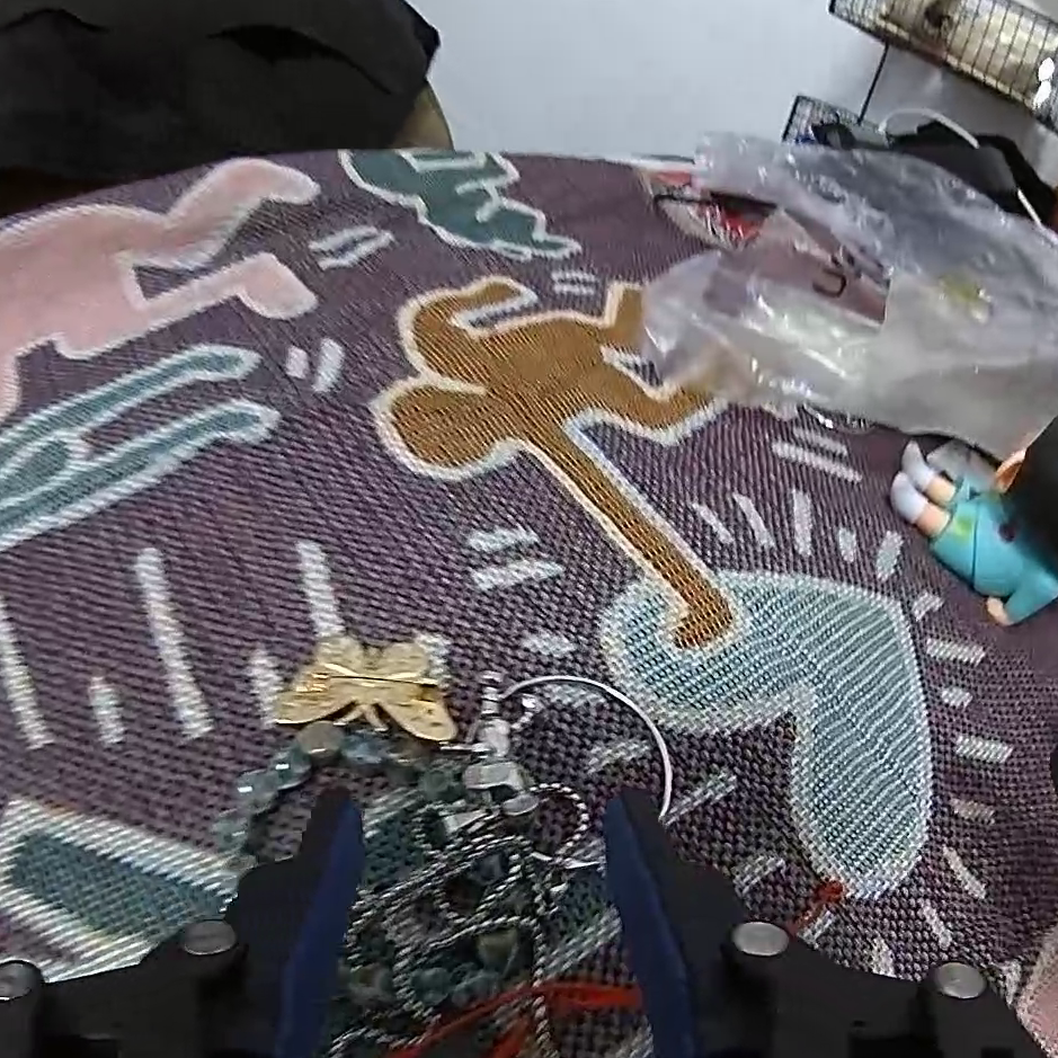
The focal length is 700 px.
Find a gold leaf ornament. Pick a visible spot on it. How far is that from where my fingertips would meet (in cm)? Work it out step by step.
Where the fingertips would meet: at (478, 806), depth ≈ 13.1 cm
Gold leaf ornament: at (375, 684), depth ≈ 16.2 cm
Ahead = object depth − fingertip depth = 16.2 − 13.1 = 3.1 cm
Right of the fingertips ≈ -2.4 cm
Down from the fingertips ≈ -2.1 cm
Straight-line distance = √(ahead² + right² + down²) = √(3.1² + (-2.4)² + (-2.1)²) = 4.4 cm
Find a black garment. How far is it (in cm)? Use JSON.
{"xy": [163, 94], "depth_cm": 34.7}
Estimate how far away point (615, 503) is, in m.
0.213
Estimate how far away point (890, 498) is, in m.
0.235
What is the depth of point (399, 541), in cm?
19.4
